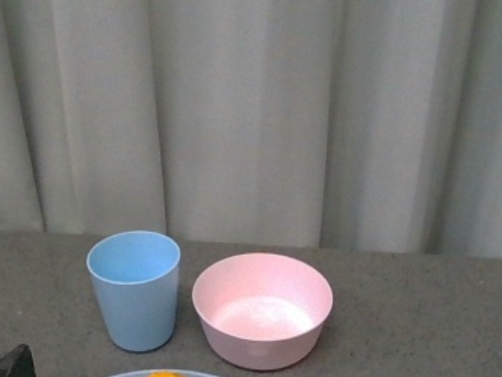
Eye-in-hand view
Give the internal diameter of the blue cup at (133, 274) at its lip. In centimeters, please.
7 cm
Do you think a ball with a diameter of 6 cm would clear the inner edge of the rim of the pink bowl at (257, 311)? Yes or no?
Yes
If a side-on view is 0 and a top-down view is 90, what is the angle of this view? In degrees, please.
28°
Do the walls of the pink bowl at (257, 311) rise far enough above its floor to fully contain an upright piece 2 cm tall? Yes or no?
Yes
